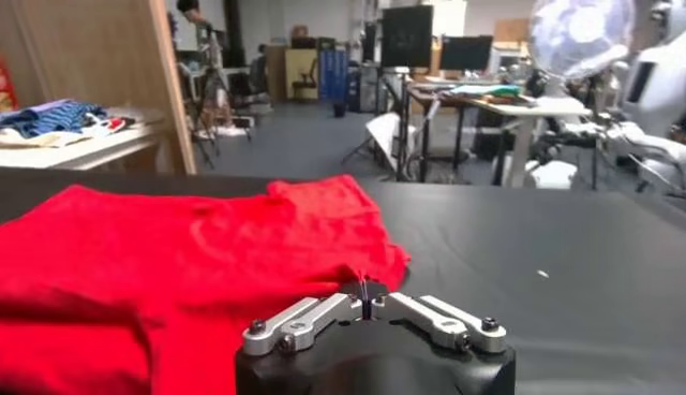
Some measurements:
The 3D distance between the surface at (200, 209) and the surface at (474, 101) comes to 1.48 m.
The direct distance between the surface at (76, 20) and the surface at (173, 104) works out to 0.65 m.
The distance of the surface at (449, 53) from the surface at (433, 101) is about 1.92 m.
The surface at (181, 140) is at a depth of 1.07 m.
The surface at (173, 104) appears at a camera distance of 1.03 m.
